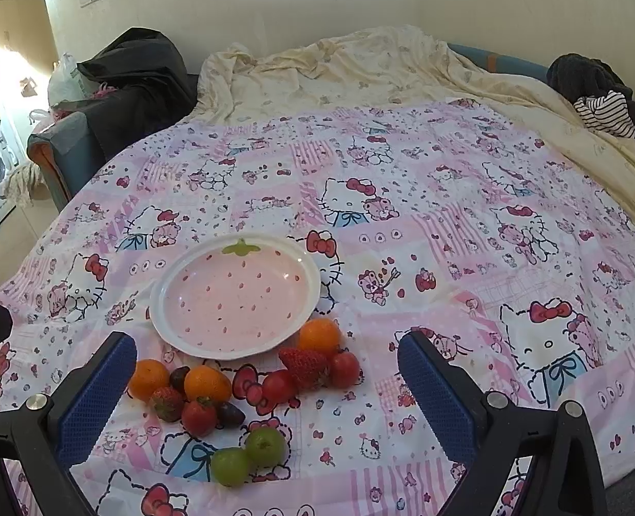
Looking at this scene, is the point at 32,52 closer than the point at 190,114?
No

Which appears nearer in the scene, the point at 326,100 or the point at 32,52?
the point at 326,100

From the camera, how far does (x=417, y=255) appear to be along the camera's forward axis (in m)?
0.380

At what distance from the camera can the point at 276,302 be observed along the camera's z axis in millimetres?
363

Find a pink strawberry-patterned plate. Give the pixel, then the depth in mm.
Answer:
(157, 308), 325 mm

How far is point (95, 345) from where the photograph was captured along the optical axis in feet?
0.918

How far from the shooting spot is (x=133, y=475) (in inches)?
6.94

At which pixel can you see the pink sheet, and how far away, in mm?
(459,222), 414 mm

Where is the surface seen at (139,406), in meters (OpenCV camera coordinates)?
(-0.165, 0.148, 0.245)

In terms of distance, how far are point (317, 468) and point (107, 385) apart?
18.3 cm

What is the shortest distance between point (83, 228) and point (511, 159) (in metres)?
0.860

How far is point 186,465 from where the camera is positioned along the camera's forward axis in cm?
19.7

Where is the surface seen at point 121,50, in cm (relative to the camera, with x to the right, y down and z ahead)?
(-79.6, -88.7, 93.3)

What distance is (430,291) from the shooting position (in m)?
0.344

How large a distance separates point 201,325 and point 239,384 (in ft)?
0.308

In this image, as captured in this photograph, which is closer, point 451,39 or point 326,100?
point 326,100

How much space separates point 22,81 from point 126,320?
10.926ft

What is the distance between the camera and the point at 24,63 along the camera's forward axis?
5.226 ft

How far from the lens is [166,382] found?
0.255m
